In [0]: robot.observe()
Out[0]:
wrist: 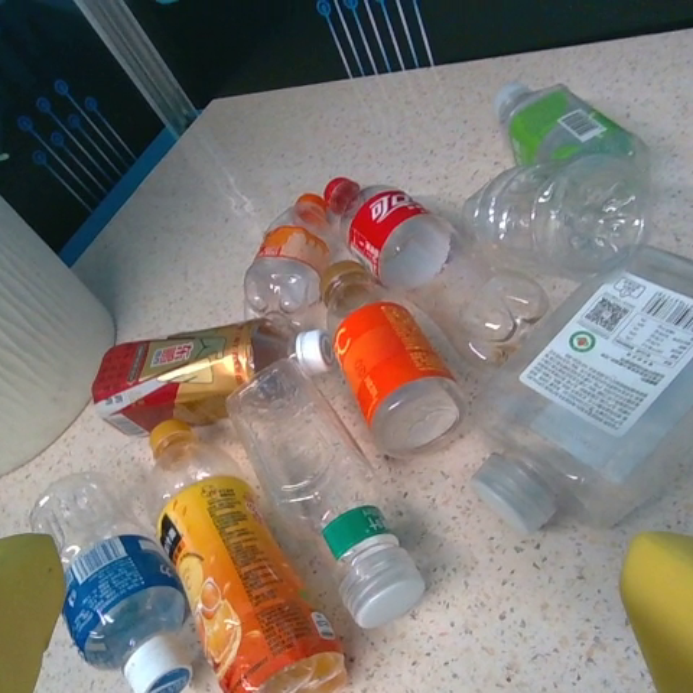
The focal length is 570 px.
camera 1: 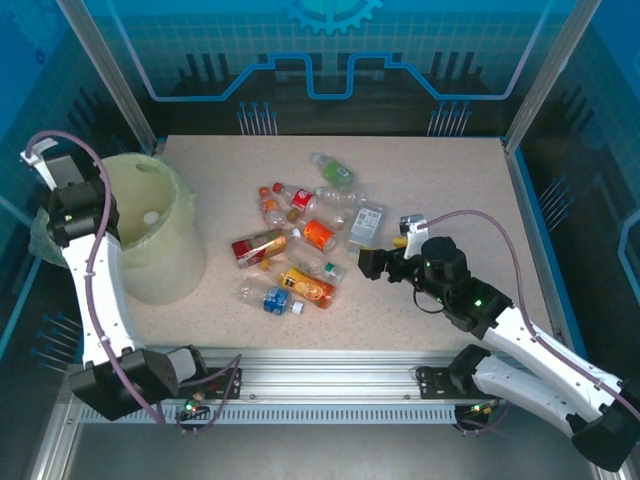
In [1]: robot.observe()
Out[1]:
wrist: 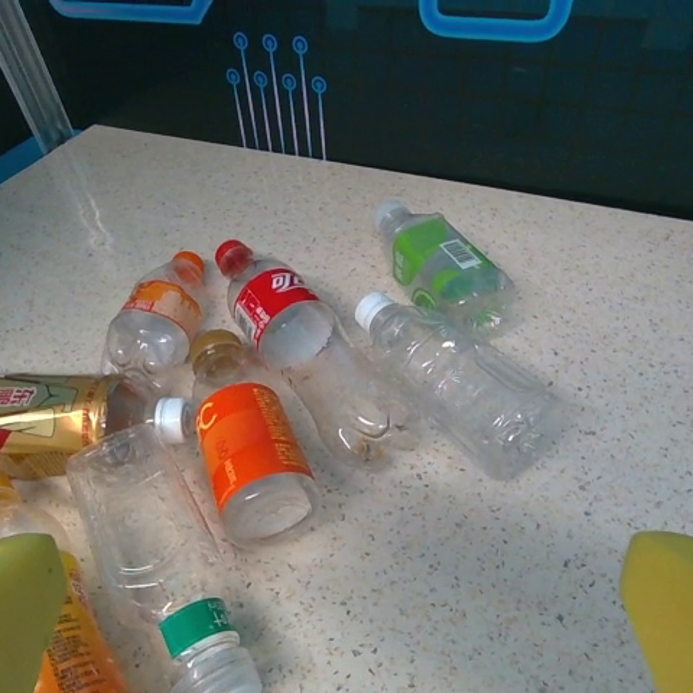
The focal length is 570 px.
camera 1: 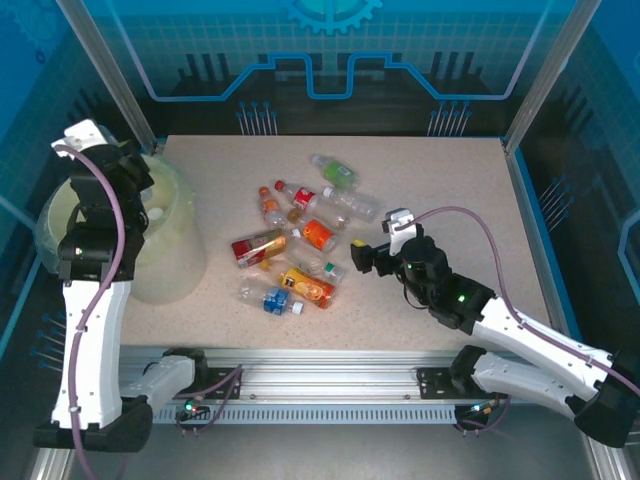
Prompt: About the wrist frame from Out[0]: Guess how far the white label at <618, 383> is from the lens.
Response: 270 mm

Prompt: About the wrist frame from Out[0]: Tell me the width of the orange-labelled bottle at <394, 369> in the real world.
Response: 54 mm

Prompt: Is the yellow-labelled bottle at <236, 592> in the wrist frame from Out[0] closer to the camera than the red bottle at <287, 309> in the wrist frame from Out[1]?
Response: Yes

